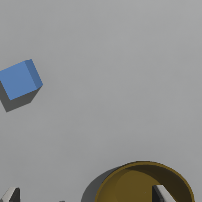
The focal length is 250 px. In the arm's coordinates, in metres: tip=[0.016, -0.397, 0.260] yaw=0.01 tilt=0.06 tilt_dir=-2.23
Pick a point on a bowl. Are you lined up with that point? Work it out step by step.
Bowl: at (141, 183)
Going straight down, the gripper lands at: (89, 117)
Offset right in the picture ~ 0.068 m
Offset up in the picture ~ -0.090 m
Picture right, in the arm's axes = (cos(yaw), sin(yaw)) = (cos(0.01), sin(0.01)) = (1.000, 0.010)
Picture up, in the arm's axes = (-sin(yaw), cos(yaw)) = (-0.010, 1.000)
Move = offset right * picture right + offset up * picture up = 0.068 * (1.000, 0.010) + (-0.090) * (-0.010, 1.000) = (0.069, -0.089) m
Target = tip + move = (0.016, -0.397) + (0.069, -0.089) = (0.085, -0.486) m
Distance to move = sqrt(0.069**2 + (-0.089)**2) = 0.113 m
Lined up (within 0.02 m)? 0.113 >= 0.02, so no
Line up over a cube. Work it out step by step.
Cube: at (20, 79)
Going straight down, the gripper lands at: (89, 117)
Offset right in the picture ~ -0.076 m
Offset up in the picture ~ 0.054 m
Picture right, in the arm's axes = (cos(yaw), sin(yaw)) = (cos(0.01), sin(0.01)) = (1.000, 0.010)
Picture up, in the arm's axes = (-sin(yaw), cos(yaw)) = (-0.010, 1.000)
Move = offset right * picture right + offset up * picture up = -0.076 * (1.000, 0.010) + 0.054 * (-0.010, 1.000) = (-0.077, 0.053) m
Target = tip + move = (0.016, -0.397) + (-0.077, 0.053) = (-0.061, -0.344) m
Distance to move = sqrt((-0.077)**2 + 0.053**2) = 0.093 m
Already lined up (within 0.02 m)? 0.093 >= 0.02, so no
